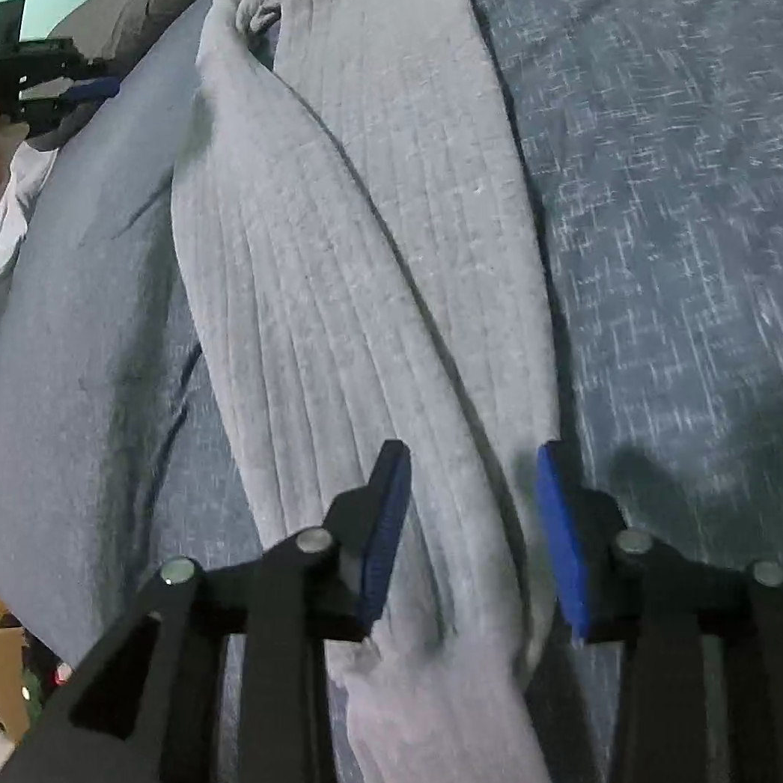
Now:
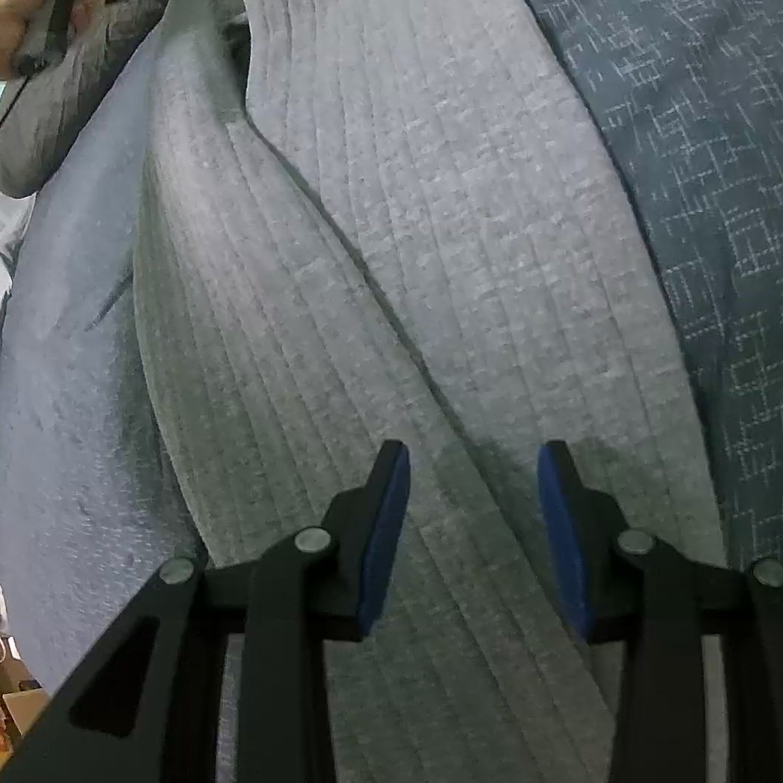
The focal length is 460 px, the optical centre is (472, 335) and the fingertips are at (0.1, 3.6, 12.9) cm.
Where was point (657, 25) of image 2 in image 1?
[551, 7]
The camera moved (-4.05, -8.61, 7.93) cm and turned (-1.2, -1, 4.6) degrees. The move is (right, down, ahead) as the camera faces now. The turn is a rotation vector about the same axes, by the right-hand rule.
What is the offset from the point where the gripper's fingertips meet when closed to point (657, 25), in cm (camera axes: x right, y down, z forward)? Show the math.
Same point in image 1: (551, 7)
Lens distortion: too large to triangulate
Depth by eye ≈ 15.3 cm
Right of the camera ≈ 8.0 cm
Down from the camera ≈ -13.4 cm
Offset = (right, down, depth) - fingertips = (8.0, -13.4, 15.3) - (0.1, 3.6, 12.9) = (7.9, -17.0, 2.4) cm
Between the fingers? no
